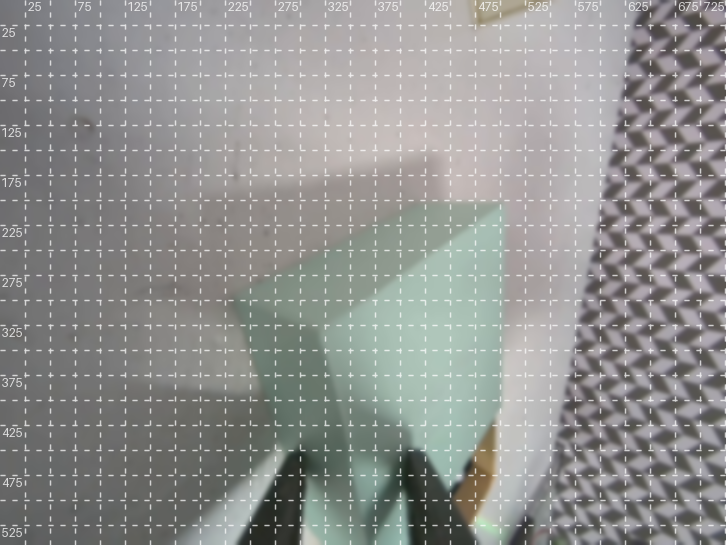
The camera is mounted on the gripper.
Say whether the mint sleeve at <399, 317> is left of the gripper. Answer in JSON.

{"value": false}

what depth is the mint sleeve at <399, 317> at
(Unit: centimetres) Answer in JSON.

{"value_cm": 8.3}

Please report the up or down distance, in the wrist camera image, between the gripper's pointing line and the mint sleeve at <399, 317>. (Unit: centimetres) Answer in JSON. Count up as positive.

{"up_cm": 4.0}

